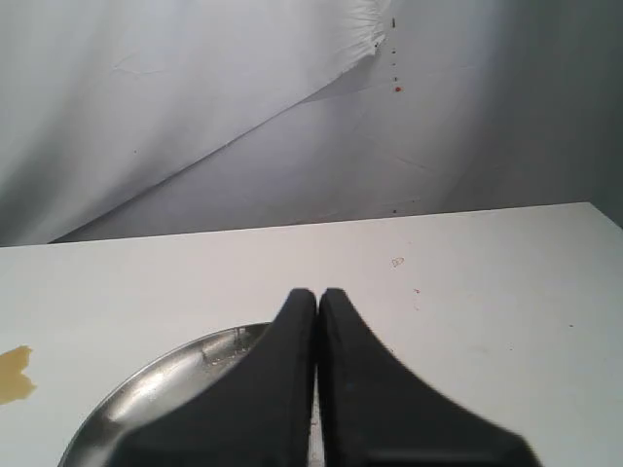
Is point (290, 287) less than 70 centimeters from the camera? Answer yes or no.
Yes.
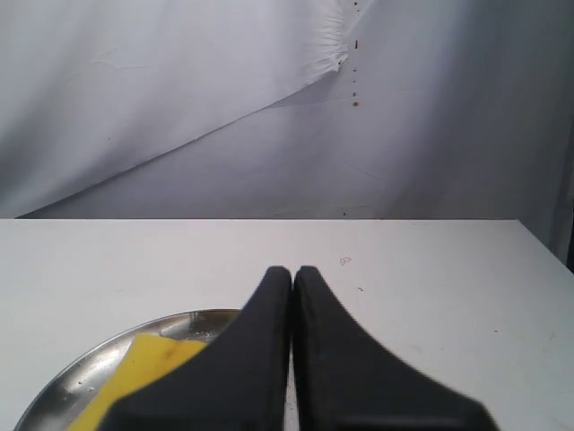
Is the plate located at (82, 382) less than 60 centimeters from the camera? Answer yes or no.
Yes.
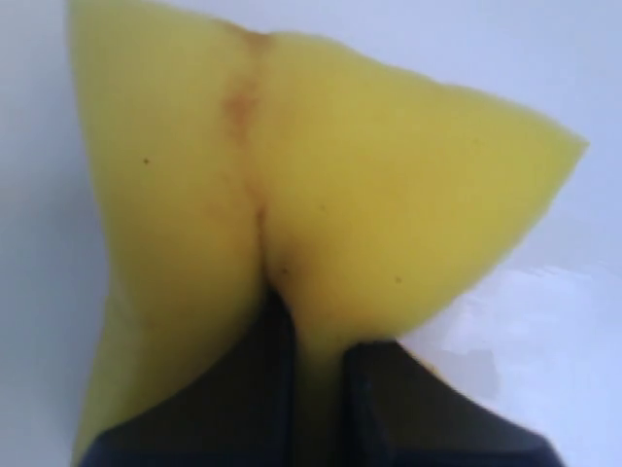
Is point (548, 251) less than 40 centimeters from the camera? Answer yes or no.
Yes.
